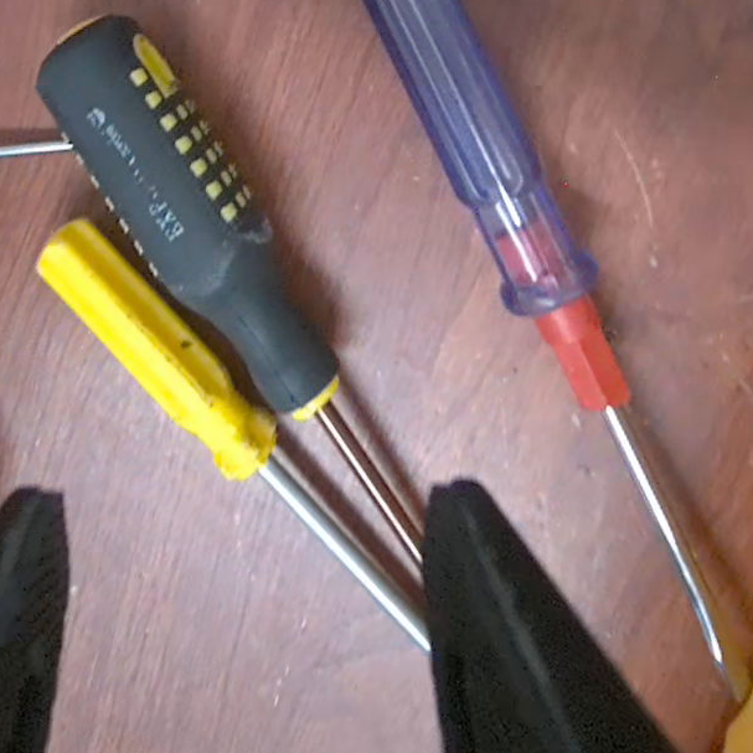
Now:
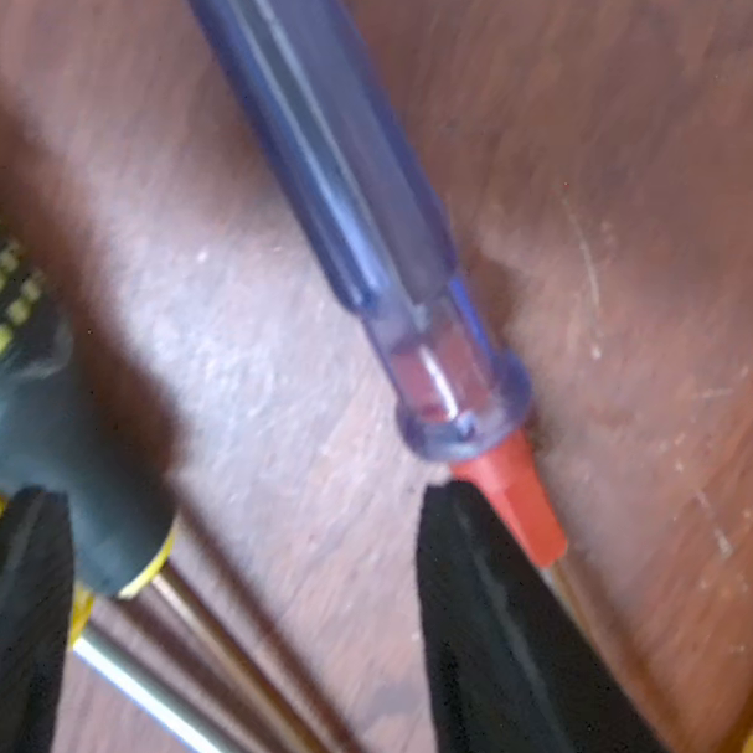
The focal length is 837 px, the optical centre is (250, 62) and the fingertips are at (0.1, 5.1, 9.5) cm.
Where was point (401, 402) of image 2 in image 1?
[503, 277]
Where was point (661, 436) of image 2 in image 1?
[708, 331]
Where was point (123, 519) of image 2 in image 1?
[302, 354]
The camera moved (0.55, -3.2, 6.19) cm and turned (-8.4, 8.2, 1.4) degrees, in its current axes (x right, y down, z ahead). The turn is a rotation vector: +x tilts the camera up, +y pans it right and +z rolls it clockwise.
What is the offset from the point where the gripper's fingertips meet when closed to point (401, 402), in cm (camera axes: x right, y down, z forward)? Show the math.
Match in image 1: (503, 277)
Lens distortion: small
With the camera's turn undone = (503, 277) rotated by (8.4, -8.2, -1.4) degrees = (375, 141)
Disparity in y = 141 − 402 = -261 px
Pixels from centre = 141 − 62 = 79 px
Depth = (focal length × move down − pixels from centre × move ahead) ÷ disparity = (837 × (-3.2) − 79 × 6.19) ÷ (-261) = (-2678.4 − 489.01) ÷ (-261) = -3167.41 ÷ (-261) = 12.1 cm
Right of the camera ≈ 2.2 cm
Down from the camera ≈ 4.6 cm
Offset = (right, down, depth) − fingertips = (2.2, 4.6, 12.1) − (0.1, 5.1, 9.5) = (2.1, -0.5, 2.6) cm
Between the fingers? no
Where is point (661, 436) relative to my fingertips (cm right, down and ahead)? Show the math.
Match in image 1: (708, 331)
Lens distortion: small
With the camera's turn undone = (708, 331) rotated by (8.4, -8.2, -1.4) degrees = (555, 180)
Disparity in y = 180 − 436 = -256 px
Pixels from centre = 180 − 62 = 118 px
Depth = (focal length × move down − pixels from centre × move ahead) ÷ disparity = (837 × (-3.2) − 118 × 6.19) ÷ (-256) = (-2678.4 − 730.42) ÷ (-256) = -3408.82 ÷ (-256) = 13.3 cm
Right of the camera ≈ 6.6 cm
Down from the camera ≈ 5.6 cm
Offset = (right, down, depth) − fingertips = (6.6, 5.6, 13.3) − (0.1, 5.1, 9.5) = (6.5, 0.5, 3.8) cm
Between the fingers? no
